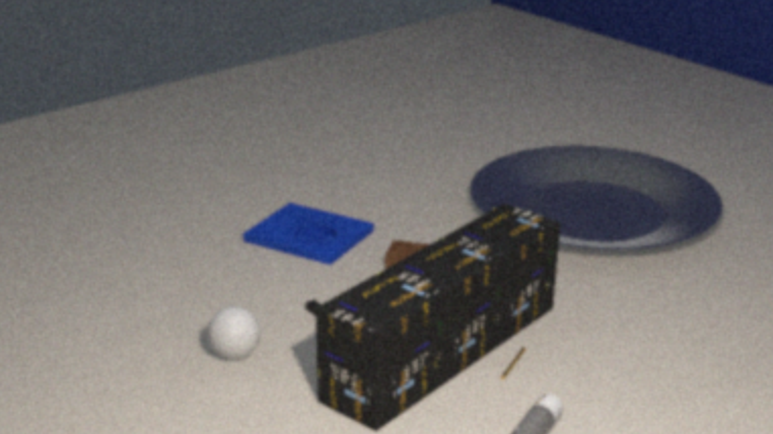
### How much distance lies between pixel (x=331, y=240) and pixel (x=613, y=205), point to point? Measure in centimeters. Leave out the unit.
30.4

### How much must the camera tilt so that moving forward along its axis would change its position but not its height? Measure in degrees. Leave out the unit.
25

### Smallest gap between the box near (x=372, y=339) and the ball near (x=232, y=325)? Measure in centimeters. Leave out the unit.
7.7

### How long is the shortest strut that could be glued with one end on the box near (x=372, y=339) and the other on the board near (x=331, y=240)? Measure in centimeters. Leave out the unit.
14.5

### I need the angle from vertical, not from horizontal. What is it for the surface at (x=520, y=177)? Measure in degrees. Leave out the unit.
70

